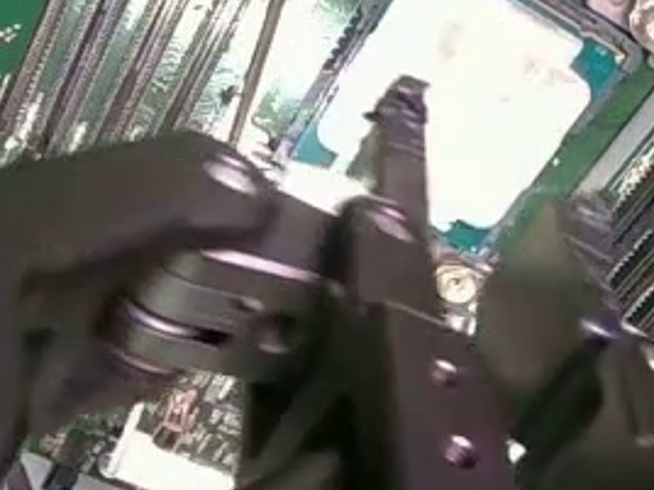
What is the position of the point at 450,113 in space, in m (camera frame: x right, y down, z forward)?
(0.024, -0.025, 0.188)

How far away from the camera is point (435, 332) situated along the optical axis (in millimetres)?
93

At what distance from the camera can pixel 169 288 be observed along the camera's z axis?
0.101 m

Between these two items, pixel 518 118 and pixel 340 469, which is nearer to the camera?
pixel 340 469

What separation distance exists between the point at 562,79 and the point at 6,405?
13.8cm

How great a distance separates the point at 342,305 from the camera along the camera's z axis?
0.332 ft

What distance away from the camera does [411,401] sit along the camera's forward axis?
81mm

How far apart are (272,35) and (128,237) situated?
0.104 metres

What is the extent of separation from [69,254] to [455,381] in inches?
1.43

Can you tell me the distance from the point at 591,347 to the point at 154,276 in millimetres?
53

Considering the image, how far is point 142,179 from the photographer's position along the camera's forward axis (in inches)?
4.01

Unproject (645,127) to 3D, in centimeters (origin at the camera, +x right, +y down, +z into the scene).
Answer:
(6.4, -2.4, 19.2)

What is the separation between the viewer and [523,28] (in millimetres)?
179

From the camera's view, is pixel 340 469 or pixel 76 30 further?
pixel 76 30

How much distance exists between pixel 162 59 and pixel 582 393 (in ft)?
0.382

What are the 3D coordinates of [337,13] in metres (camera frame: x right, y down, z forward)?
(0.002, -0.044, 0.186)

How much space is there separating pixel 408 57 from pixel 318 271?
86mm

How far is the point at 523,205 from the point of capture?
0.204 m

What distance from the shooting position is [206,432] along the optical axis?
0.251 meters

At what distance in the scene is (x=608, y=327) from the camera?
0.121 m
